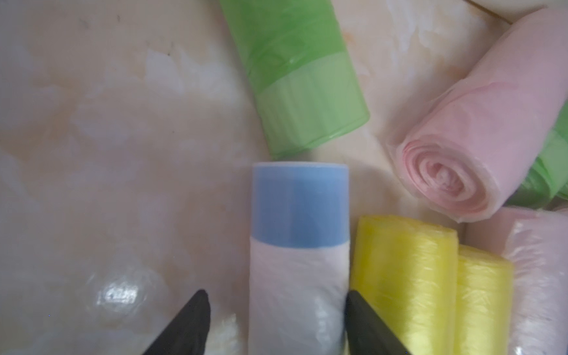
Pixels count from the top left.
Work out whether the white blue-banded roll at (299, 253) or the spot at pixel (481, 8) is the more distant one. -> the spot at pixel (481, 8)
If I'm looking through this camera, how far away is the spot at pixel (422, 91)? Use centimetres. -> about 15.2 cm
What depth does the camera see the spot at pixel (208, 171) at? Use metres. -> about 0.107 m
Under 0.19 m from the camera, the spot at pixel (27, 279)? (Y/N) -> Y
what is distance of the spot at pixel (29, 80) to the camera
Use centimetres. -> about 8.3 cm
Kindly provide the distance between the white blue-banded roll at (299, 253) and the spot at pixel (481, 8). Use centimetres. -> about 22.0 cm
